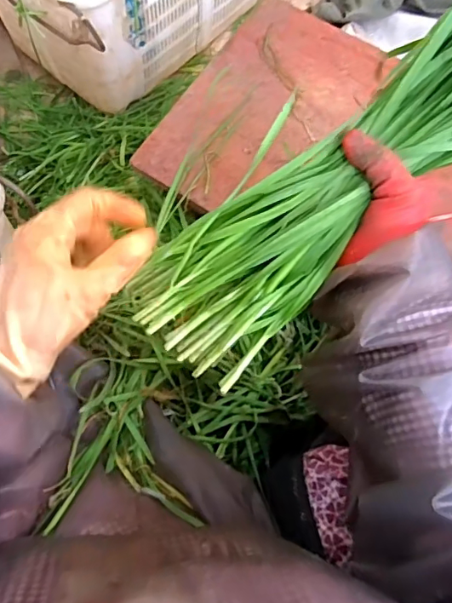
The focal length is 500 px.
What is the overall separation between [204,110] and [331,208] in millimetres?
370

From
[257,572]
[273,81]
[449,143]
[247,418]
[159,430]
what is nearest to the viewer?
[257,572]

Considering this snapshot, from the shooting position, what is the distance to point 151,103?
107.0cm

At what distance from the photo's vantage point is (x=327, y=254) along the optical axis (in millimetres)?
376

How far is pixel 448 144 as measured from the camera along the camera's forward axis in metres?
0.363

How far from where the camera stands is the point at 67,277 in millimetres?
299

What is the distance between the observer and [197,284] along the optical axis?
1.255 ft

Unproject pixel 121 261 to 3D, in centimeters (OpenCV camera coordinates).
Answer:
(-6.8, -2.7, 31.4)

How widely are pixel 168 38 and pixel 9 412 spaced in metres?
0.963

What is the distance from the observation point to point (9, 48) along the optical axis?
3.801ft

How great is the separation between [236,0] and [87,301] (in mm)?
1100

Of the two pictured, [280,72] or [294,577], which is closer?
[294,577]

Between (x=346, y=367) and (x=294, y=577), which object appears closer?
(x=294, y=577)

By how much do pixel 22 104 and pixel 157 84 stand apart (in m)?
0.331

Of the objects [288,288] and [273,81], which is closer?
[288,288]

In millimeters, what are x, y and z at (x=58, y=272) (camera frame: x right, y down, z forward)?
(-104, -19, 296)

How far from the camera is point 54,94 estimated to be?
44.19 inches

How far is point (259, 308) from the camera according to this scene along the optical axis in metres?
0.383

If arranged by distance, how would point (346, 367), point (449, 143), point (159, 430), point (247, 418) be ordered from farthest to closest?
point (247, 418)
point (159, 430)
point (346, 367)
point (449, 143)

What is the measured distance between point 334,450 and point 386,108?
312mm

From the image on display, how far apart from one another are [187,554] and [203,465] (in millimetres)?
118

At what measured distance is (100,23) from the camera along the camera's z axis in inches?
31.89

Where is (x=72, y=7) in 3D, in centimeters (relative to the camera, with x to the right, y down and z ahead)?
(-25.6, -49.5, 75.0)
